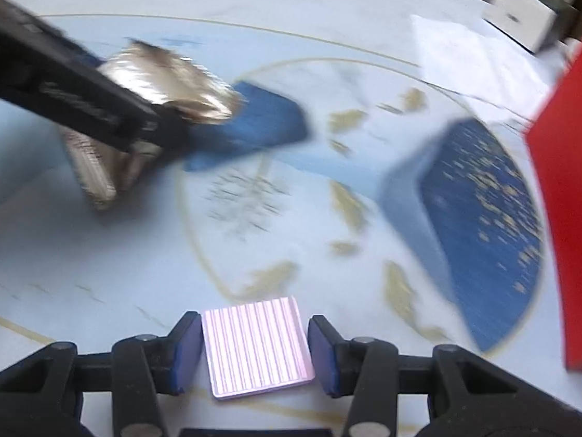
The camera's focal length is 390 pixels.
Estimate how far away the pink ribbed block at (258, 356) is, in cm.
16.4
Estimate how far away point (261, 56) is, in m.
0.29
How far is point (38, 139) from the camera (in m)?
0.23
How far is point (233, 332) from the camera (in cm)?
15.4
